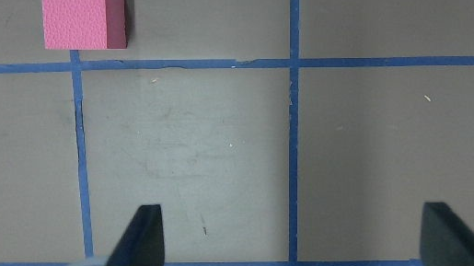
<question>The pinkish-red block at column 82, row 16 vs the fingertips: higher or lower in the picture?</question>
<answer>In the picture, the pinkish-red block at column 82, row 16 appears higher than the fingertips.</answer>
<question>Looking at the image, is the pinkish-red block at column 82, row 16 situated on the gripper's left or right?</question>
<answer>Pretty sure it's left.</answer>
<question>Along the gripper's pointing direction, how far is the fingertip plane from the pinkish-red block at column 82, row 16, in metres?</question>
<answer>0.264 m forward.</answer>
